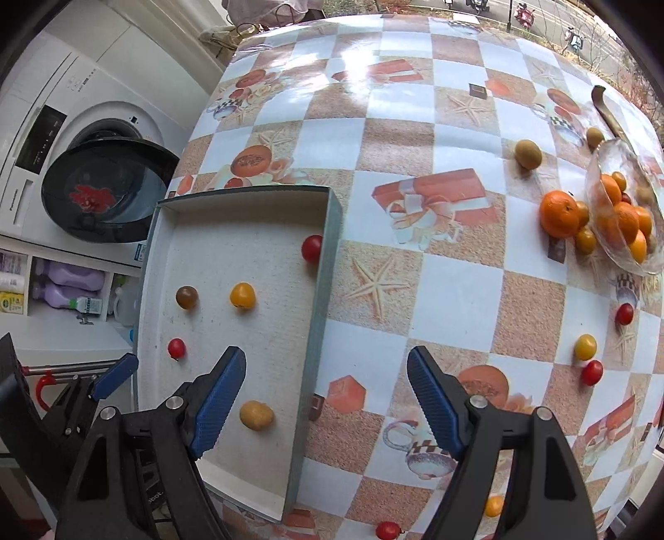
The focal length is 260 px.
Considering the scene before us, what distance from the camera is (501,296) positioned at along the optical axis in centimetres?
15.8

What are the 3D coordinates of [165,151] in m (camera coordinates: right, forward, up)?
(-0.341, 0.411, 0.280)

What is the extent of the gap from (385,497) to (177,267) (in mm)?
313

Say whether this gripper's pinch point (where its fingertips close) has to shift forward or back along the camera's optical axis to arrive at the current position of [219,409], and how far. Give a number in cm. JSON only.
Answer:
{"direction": "back", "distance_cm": 5.0}

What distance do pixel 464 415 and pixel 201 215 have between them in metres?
0.28

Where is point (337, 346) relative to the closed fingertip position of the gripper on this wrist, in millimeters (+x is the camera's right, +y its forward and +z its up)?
(8, 63, -12)

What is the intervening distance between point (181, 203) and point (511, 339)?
1.094 feet

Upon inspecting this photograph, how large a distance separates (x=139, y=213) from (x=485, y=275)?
0.91 meters

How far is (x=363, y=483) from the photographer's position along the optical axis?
169mm

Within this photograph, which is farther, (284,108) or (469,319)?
(284,108)

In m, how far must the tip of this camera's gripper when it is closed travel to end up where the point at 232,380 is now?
0.05

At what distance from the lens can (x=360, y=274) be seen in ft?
0.64

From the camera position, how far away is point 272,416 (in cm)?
18.5

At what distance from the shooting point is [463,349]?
0.16 metres

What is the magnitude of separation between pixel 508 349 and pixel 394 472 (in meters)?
0.13

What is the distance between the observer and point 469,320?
0.539 feet

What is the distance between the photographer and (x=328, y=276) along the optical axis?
0.19m

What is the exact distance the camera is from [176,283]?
0.25 meters

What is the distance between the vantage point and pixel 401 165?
0.634 feet

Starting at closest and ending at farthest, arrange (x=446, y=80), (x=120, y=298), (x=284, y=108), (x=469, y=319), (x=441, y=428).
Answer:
(x=441, y=428) < (x=469, y=319) < (x=446, y=80) < (x=284, y=108) < (x=120, y=298)

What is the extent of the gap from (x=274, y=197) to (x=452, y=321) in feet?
0.56

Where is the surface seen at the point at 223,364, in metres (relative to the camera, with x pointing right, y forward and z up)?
(-0.041, 0.093, -0.032)

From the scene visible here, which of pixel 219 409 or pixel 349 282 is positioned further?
pixel 349 282

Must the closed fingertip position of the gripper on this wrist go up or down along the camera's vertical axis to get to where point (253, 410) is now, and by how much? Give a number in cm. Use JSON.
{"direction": "down", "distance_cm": 6.3}

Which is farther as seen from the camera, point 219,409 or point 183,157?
point 183,157

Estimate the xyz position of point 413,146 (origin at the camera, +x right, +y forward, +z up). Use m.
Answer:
(0.077, 0.192, 0.121)

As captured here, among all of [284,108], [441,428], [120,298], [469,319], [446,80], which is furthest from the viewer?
[120,298]
